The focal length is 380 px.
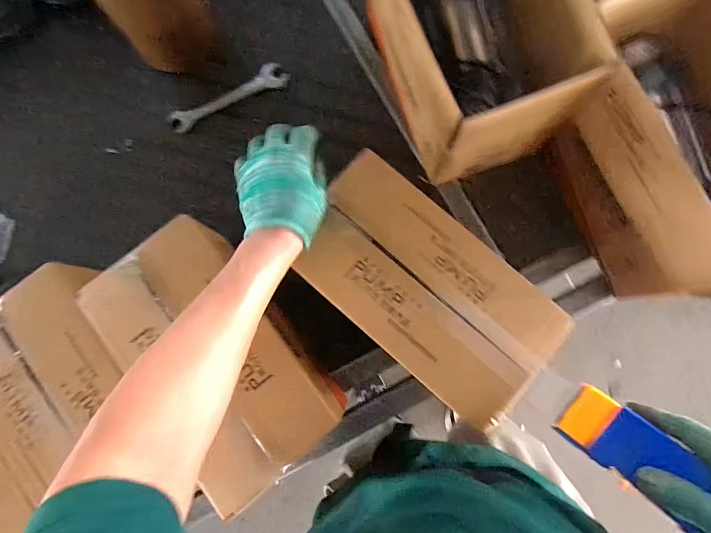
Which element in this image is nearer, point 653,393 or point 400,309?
point 400,309

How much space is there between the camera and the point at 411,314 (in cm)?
45.0

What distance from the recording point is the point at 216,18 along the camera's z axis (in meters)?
0.650

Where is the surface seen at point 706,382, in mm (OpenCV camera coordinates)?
(1202, 399, 1293)

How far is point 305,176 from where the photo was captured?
420mm

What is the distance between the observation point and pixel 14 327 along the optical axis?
496 millimetres

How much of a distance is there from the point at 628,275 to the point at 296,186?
0.475 meters

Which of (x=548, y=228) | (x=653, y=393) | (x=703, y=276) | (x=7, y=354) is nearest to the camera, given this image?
(x=703, y=276)

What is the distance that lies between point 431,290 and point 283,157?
23.0 centimetres

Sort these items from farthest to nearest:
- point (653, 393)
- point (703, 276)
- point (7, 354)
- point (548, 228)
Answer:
point (653, 393)
point (548, 228)
point (7, 354)
point (703, 276)

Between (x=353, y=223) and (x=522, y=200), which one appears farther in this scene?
(x=522, y=200)

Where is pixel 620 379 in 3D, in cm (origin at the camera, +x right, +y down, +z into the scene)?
(90.7, 38.6, 129.0)

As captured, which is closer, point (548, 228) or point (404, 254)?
point (404, 254)

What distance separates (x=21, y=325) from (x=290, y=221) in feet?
1.313

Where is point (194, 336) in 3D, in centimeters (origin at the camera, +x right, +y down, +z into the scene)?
(-14.3, 6.3, 33.6)

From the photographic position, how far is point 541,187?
0.591 metres

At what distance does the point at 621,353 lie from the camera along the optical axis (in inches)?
50.68

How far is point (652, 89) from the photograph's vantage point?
496 mm

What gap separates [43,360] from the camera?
0.485 metres

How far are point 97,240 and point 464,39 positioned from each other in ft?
2.218

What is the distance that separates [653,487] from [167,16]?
32.86 inches

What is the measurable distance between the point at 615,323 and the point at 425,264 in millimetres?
1174

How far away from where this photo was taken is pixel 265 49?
0.672 meters
